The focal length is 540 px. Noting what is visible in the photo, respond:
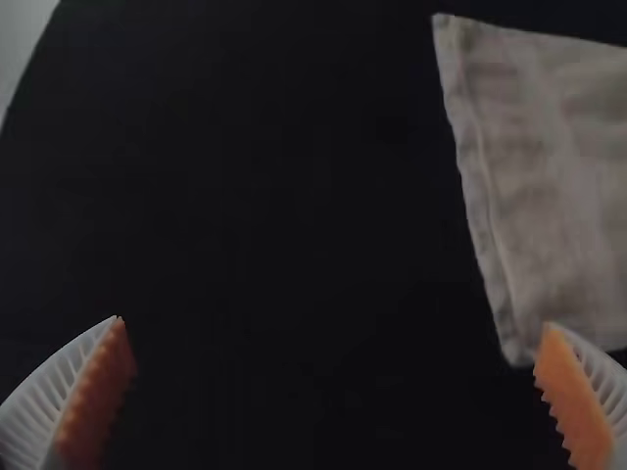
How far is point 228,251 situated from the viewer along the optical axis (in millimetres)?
283

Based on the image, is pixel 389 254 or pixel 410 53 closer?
pixel 389 254

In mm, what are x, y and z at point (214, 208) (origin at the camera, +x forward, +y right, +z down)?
(297, -69, -21)

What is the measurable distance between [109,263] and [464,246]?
19.7 cm

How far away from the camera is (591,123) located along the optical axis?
13.73 inches

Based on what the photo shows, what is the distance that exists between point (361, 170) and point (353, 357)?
4.47 inches

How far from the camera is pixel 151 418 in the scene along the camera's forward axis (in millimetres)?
234

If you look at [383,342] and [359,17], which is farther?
[359,17]

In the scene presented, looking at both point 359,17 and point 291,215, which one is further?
point 359,17

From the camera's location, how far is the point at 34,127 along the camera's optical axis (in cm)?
32.7

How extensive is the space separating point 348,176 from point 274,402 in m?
0.14

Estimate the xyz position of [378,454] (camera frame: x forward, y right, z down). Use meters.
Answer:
(0.233, 0.019, 0.097)

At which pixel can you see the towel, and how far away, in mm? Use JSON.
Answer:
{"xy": [549, 175], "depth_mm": 319}

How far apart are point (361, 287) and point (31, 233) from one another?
20.2cm

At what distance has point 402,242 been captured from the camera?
0.29m

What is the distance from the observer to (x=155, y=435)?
23.0 cm

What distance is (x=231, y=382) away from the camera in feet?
0.81

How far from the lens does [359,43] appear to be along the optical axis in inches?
14.86
